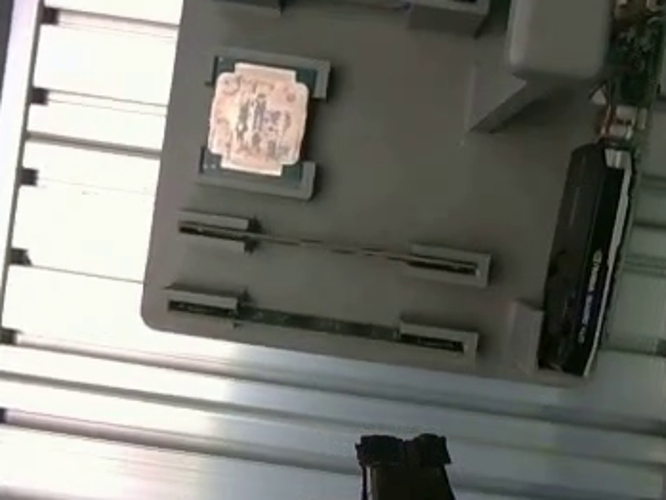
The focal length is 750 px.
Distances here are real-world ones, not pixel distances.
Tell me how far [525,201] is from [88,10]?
23.2 cm

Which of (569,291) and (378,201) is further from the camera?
(378,201)

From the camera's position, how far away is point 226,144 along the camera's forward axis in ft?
1.135

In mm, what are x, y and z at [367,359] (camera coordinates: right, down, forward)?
(17, 53, 363)

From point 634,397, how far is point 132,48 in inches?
11.79

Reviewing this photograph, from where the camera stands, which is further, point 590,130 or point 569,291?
point 590,130

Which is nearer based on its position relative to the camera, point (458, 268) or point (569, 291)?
point (569, 291)

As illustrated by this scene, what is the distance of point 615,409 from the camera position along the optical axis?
366 mm

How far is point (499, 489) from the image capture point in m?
0.369

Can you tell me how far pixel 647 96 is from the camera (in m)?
0.279

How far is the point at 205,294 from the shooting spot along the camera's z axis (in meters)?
0.341

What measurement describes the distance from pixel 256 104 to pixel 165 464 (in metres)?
0.182

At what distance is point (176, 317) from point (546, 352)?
0.163 metres

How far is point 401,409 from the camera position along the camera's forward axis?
0.370m

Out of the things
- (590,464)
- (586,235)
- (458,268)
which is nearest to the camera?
(586,235)

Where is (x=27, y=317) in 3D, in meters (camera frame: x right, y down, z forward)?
(-0.151, 0.033, 0.376)

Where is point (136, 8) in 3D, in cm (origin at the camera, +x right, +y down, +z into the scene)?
(-9.6, -11.8, 36.6)

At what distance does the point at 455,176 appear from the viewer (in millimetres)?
356

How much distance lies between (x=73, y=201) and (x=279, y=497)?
0.178m

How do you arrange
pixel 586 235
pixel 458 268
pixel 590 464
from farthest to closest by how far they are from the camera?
pixel 590 464 > pixel 458 268 > pixel 586 235

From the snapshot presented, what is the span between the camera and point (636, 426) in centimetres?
36.6

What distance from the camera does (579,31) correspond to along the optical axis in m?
0.218

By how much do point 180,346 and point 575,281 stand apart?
191mm
